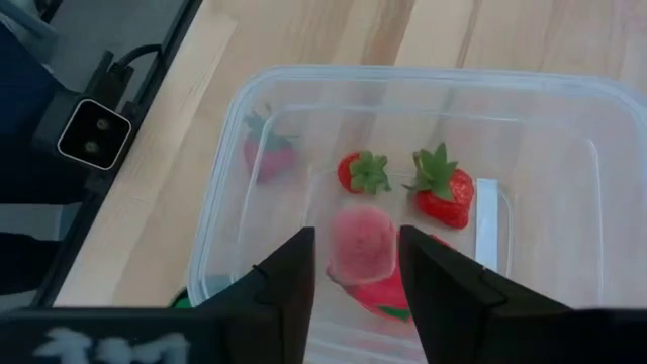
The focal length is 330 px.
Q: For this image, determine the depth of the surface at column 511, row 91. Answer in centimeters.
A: 13.4 centimetres
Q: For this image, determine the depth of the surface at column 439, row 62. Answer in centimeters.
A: 23.2 centimetres
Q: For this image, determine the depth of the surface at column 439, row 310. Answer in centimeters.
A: 7.6 centimetres
